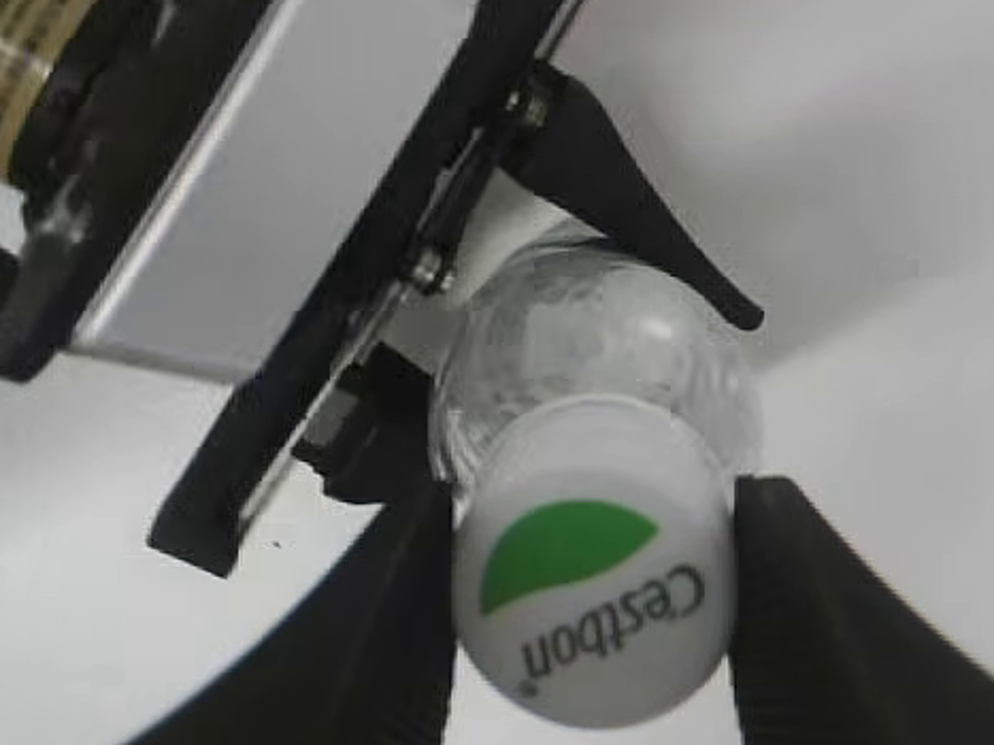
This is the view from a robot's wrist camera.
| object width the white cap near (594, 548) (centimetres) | 3.0 |
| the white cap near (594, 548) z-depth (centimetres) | 10.7 |
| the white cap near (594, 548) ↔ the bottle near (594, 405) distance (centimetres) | 1.8 |
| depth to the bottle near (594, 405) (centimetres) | 11.9 |
